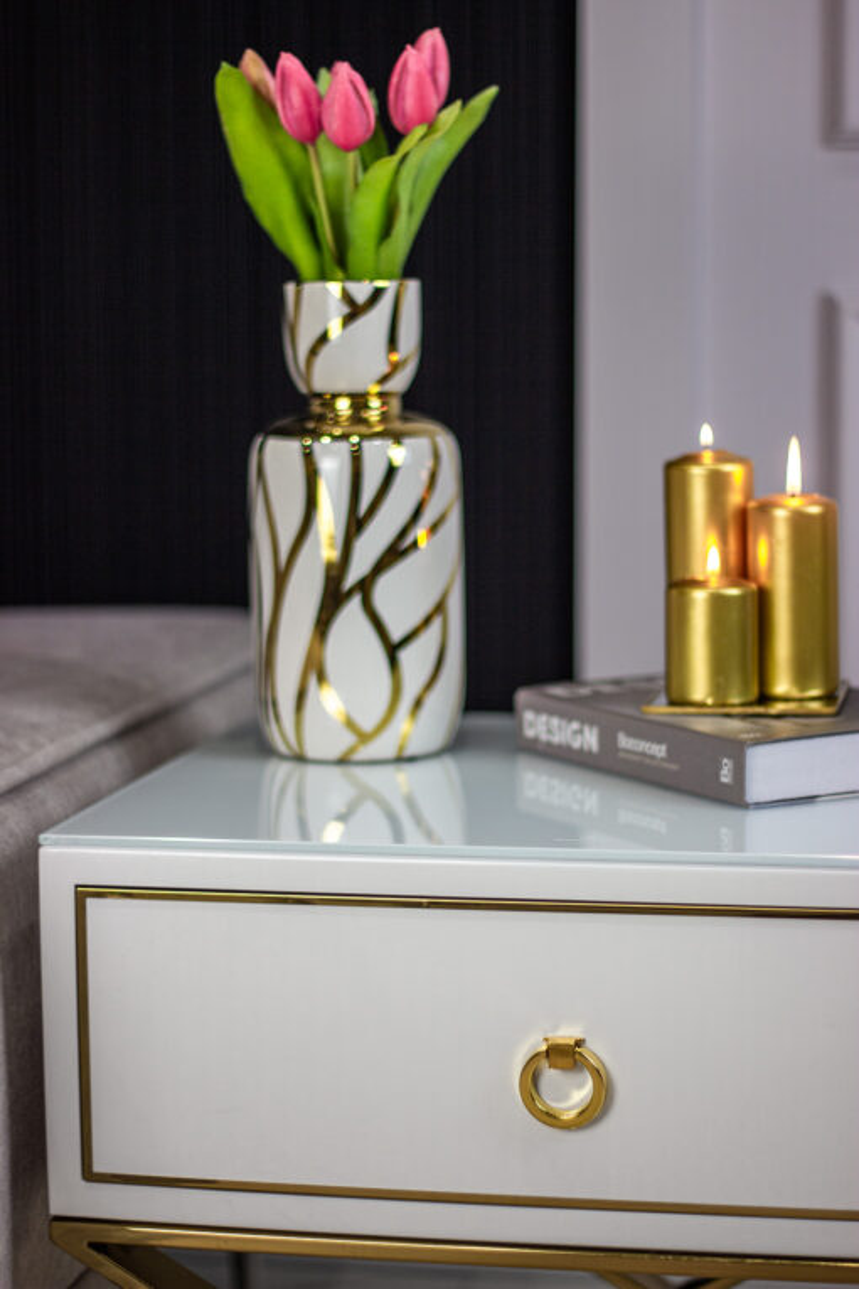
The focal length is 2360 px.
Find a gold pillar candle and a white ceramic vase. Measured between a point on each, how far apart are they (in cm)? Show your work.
Gold pillar candle: at (795, 587), depth ~ 151.8 cm
White ceramic vase: at (357, 540), depth ~ 155.3 cm
Gap in the image plane ~ 28.5 cm
Depth gap = 155.3 - 151.8 = 3.5 cm
Distance = sqrt(gap in the image plane**2 + depth gap**2) = sqrt(28.5**2 + 3.5**2) = 28.7 cm
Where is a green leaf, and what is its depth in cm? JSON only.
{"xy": [268, 169], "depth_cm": 157.6}
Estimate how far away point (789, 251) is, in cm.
196.4
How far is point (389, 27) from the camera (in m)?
2.008
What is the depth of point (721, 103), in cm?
195.6
